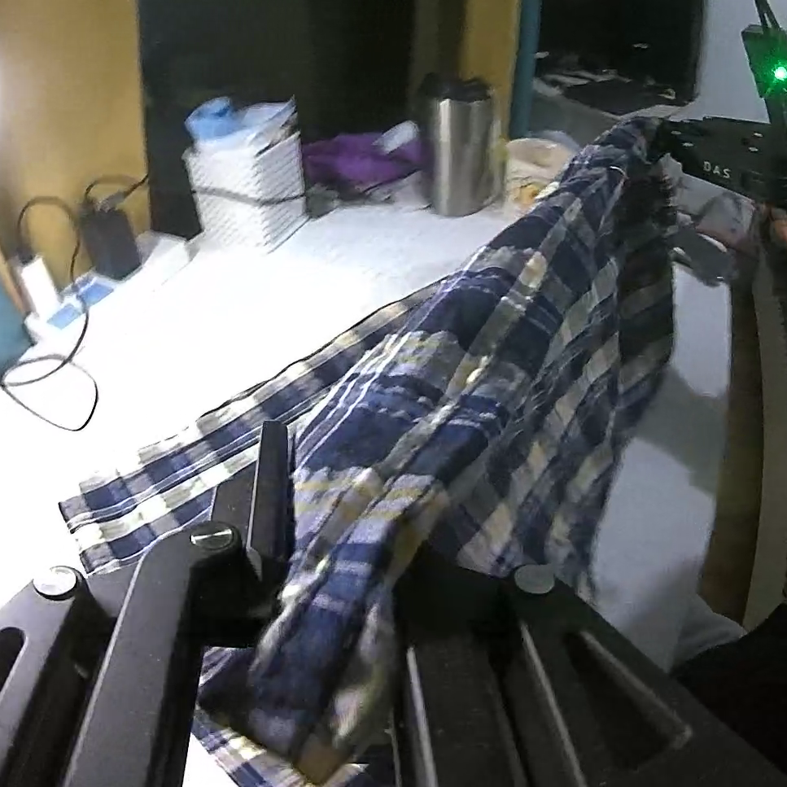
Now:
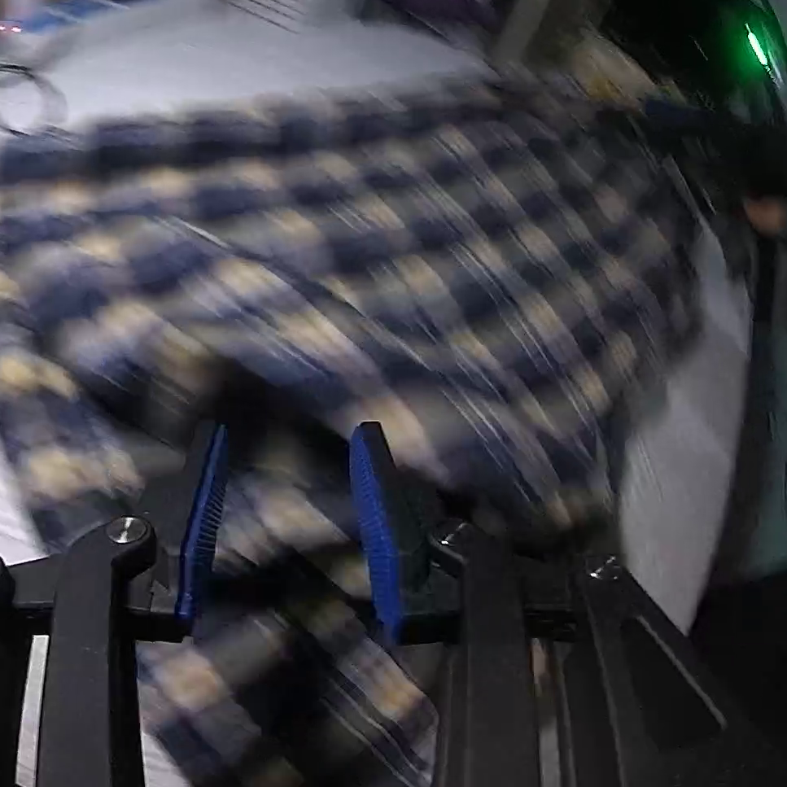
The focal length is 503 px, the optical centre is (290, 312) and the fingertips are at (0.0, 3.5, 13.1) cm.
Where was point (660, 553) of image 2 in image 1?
[639, 597]
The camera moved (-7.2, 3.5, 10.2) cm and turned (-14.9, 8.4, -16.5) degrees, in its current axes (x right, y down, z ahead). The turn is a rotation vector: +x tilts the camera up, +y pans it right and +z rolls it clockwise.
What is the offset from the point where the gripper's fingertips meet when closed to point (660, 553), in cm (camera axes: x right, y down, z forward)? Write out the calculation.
In image 1: (639, 597)
Lens distortion: too large to triangulate
Estimated depth ≈ 18.8 cm
Right of the camera ≈ 19.6 cm
Down from the camera ≈ 12.7 cm
Offset = (right, down, depth) - fingertips = (19.6, 12.7, 18.8) - (0.0, 3.5, 13.1) = (19.6, 9.2, 5.7) cm
Would closing now pinch that exact spot? no
